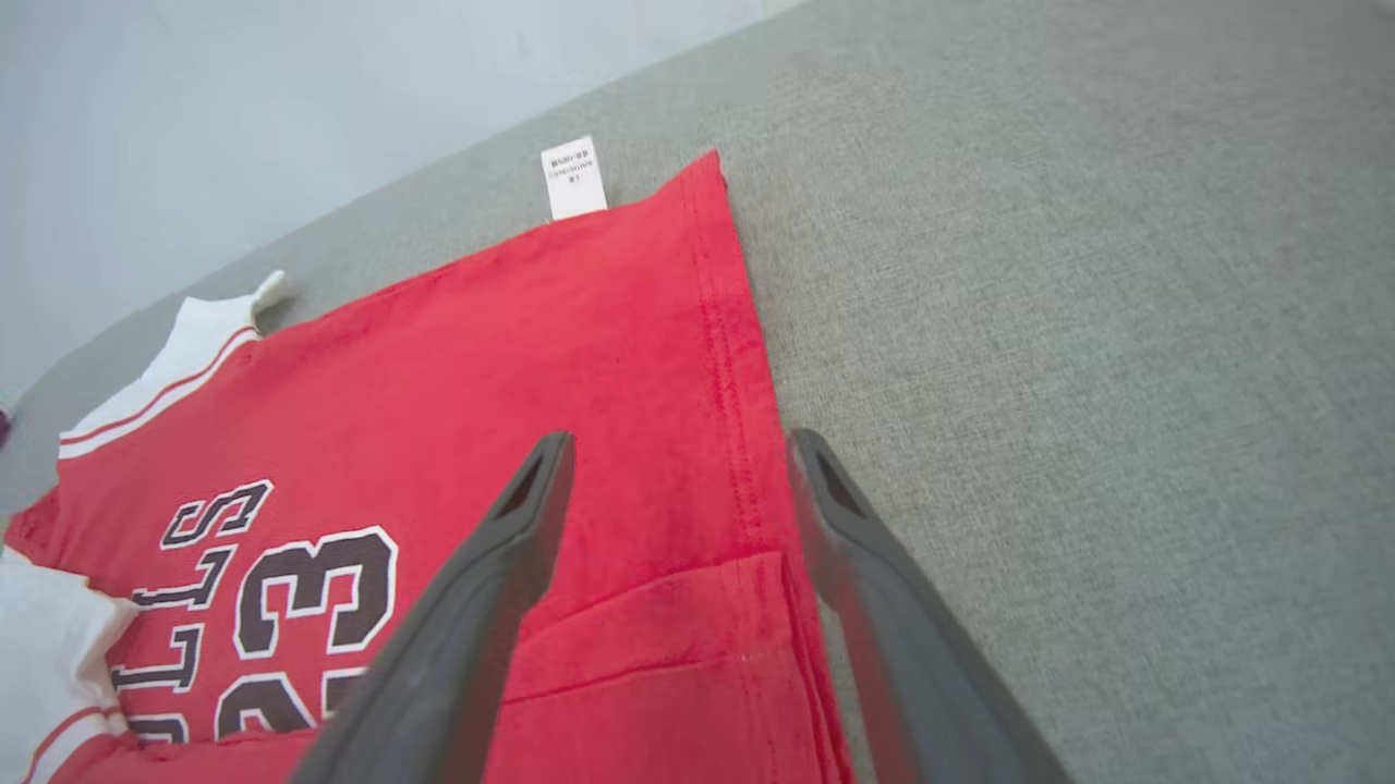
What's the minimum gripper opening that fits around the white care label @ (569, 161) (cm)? My estimate is 2.4 centimetres.
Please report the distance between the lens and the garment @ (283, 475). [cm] The garment @ (283, 475) sits about 22.1 centimetres away.
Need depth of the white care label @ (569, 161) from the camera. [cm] Roughly 22.9 centimetres.
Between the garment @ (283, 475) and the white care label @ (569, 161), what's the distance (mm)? Just about 181 millimetres.
